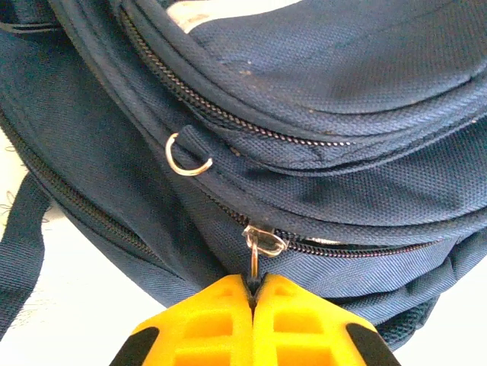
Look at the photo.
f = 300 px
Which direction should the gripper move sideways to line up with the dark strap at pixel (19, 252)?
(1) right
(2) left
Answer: 2
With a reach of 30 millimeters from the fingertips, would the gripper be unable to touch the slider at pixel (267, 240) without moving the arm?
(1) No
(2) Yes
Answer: 1
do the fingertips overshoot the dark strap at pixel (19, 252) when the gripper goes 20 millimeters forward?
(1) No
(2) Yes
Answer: 1
